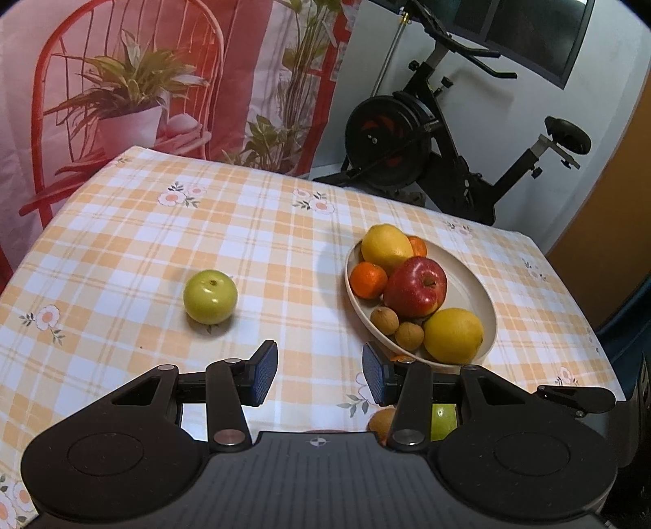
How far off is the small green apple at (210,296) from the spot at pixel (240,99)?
0.612 m
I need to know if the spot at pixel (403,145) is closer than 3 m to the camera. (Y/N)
Y
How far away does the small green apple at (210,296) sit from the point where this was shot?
0.235 m
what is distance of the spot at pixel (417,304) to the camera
0.274 m
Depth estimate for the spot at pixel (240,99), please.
0.638 m
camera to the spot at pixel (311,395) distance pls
0.236 m
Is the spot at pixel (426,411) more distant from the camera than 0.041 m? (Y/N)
Y
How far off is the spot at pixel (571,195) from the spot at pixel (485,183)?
0.497 m
